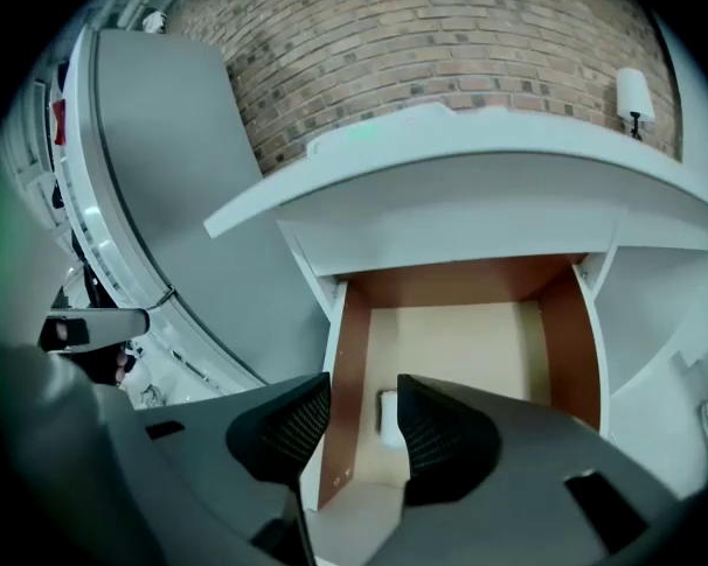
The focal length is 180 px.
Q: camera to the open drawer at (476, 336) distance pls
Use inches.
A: About 8.3 inches from the camera.
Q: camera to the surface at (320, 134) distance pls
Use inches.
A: About 21.2 inches from the camera.
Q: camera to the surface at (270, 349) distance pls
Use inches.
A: About 23.1 inches from the camera.
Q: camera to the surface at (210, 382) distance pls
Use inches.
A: About 28.1 inches from the camera.
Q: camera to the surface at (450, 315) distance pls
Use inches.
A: About 9.3 inches from the camera.
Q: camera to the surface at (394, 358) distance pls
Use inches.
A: About 9.4 inches from the camera.
